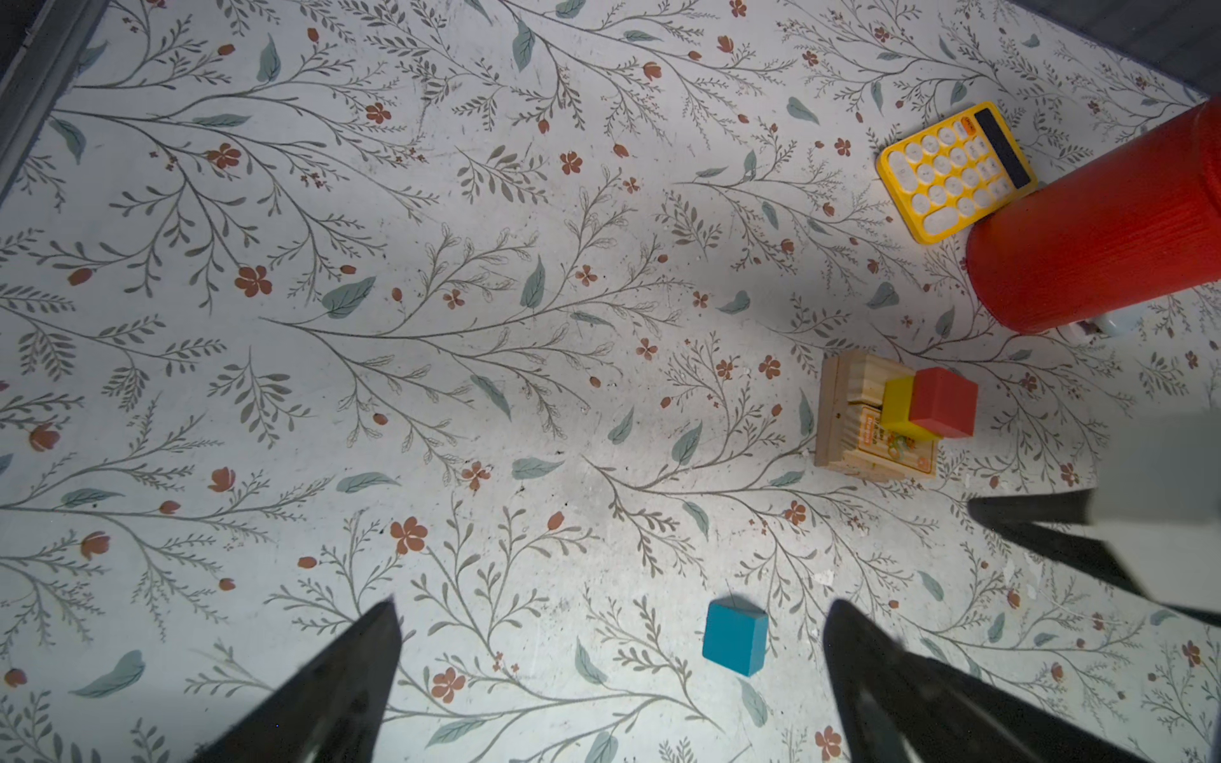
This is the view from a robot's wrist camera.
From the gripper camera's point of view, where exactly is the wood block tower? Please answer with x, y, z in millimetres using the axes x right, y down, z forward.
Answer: (156, 28, 268)
